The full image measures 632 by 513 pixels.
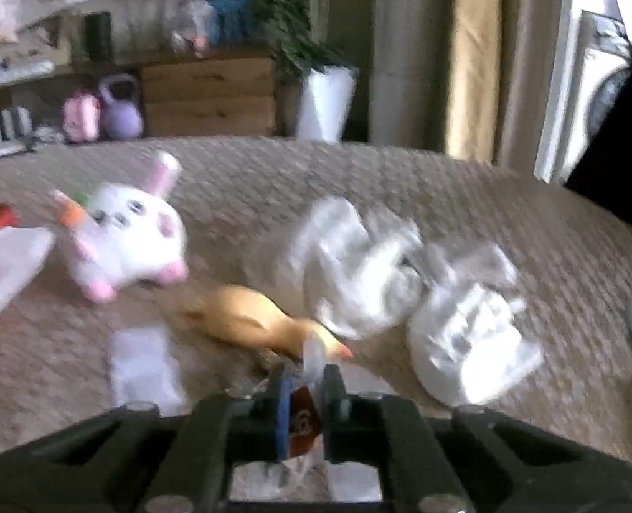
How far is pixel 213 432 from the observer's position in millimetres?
77

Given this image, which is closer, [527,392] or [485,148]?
[527,392]

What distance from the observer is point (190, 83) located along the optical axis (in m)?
1.634

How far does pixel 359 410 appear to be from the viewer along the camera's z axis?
0.319ft

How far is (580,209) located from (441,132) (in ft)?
3.760

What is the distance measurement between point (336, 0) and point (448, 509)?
1969 millimetres

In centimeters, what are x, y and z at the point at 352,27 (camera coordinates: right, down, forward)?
(15.5, -95.5, 175.8)

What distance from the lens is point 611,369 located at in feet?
1.050

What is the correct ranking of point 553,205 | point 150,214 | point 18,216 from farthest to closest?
1. point 553,205
2. point 18,216
3. point 150,214

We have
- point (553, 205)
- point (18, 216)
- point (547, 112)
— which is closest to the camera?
point (18, 216)

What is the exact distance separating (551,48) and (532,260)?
4.223 ft

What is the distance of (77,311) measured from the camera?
36.9 centimetres

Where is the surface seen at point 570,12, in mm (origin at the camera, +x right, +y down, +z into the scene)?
(861, -829, 1237)

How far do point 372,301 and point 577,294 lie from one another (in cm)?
22.3

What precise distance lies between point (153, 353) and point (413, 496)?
0.307 m

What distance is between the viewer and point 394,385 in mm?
314

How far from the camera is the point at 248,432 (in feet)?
0.286

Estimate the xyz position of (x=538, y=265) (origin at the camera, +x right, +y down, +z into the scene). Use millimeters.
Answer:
(235, 9, 450)

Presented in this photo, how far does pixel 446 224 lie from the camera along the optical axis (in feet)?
1.692

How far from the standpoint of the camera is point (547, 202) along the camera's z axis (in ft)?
1.902

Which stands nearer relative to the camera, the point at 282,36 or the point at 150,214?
the point at 150,214

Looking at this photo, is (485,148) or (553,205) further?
(485,148)

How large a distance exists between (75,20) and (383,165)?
1.779 metres
